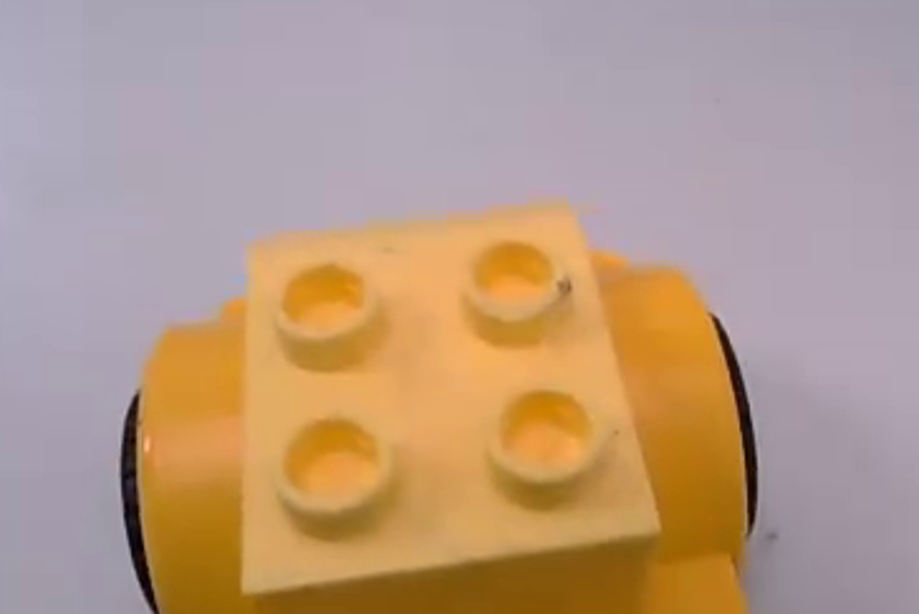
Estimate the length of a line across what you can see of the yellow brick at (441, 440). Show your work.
True span: about 3.2 cm
Endpoints: (246, 464), (632, 418)
Apparent span = sqrt((632 - 246)^2 + (464 - 418)^2) = 389 px
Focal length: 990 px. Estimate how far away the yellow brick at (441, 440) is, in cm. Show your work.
Distance = focal length * true span / apparent span = 990 * 3.2 / 389 = 8.1 cm
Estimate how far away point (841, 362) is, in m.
0.133
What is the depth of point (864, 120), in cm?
16.2
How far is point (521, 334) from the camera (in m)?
0.086
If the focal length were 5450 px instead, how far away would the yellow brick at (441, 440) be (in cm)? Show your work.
Distance = focal length * true span / apparent span = 5450 * 3.2 / 389 = 44.8 cm
